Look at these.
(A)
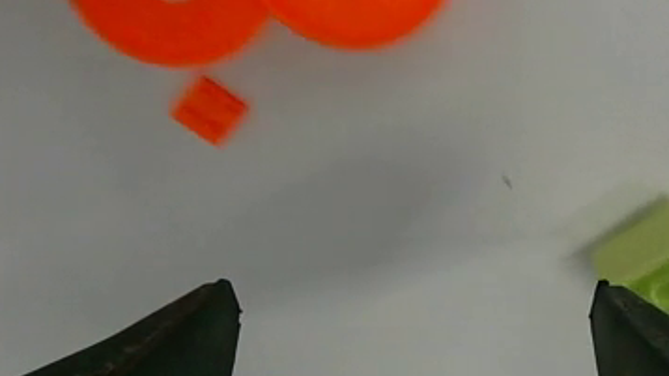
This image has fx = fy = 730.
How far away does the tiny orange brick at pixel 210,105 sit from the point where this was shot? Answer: 200 mm.
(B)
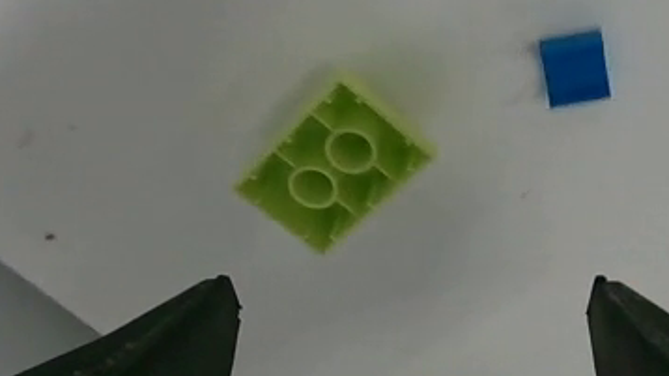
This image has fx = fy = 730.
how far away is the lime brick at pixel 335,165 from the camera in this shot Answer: The lime brick at pixel 335,165 sits about 189 mm away.
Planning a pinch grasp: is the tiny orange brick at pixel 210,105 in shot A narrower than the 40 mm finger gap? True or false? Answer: True.
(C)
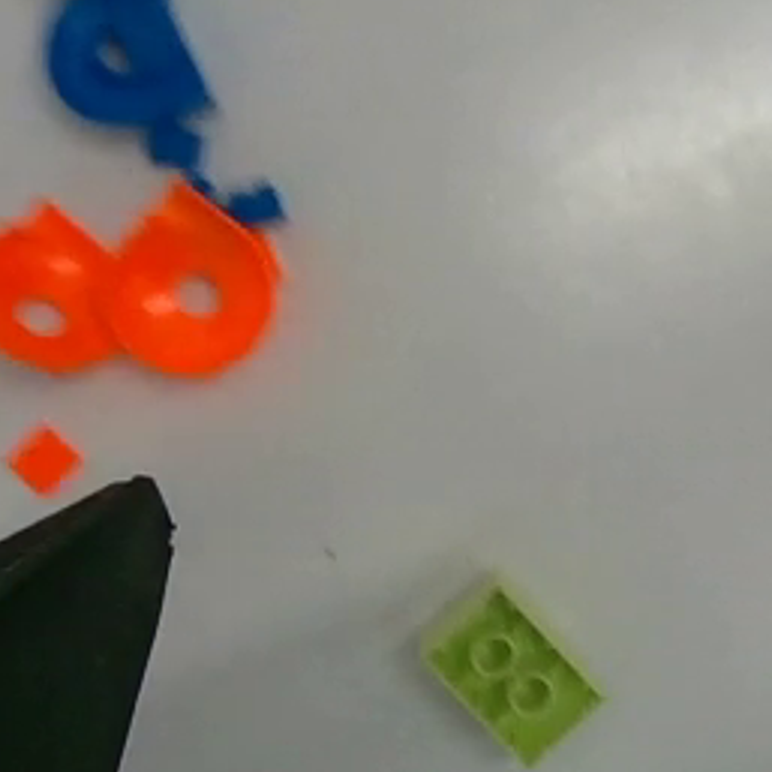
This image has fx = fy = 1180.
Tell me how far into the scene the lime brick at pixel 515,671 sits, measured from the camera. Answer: Close to 341 mm.
